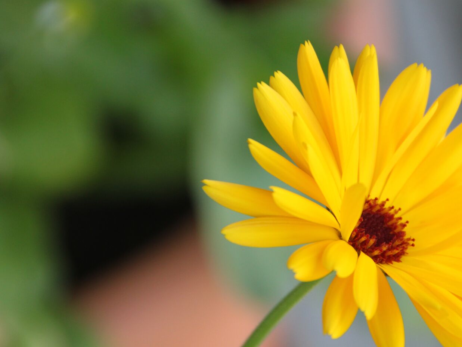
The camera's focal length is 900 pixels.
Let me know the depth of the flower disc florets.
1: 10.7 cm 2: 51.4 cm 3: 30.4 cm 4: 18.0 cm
4

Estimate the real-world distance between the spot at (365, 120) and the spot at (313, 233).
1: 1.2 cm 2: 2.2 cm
2

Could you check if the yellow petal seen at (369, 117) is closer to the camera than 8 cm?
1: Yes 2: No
2

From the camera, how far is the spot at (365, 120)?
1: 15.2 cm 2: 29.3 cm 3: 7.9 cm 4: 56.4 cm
1

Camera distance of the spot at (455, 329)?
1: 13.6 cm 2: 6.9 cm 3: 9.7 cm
1

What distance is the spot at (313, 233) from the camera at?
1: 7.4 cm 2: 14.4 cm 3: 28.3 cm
2

